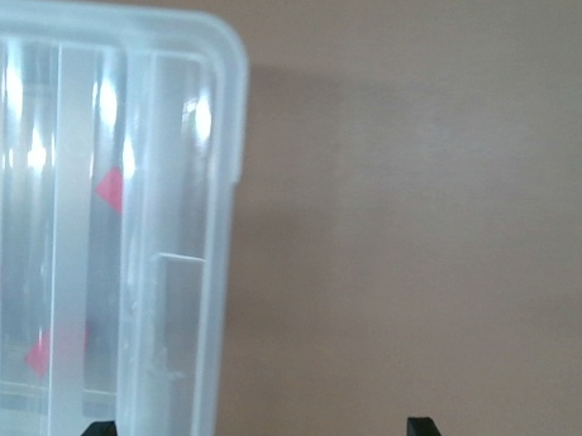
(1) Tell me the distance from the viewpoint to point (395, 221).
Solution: Maybe 483 millimetres.
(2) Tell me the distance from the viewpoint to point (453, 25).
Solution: Maybe 466 millimetres.
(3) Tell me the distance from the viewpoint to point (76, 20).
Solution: Maybe 321 millimetres.
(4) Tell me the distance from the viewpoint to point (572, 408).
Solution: Maybe 491 millimetres.
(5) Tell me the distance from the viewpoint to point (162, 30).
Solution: Maybe 320 millimetres.
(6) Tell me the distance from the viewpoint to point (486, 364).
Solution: Maybe 491 millimetres.
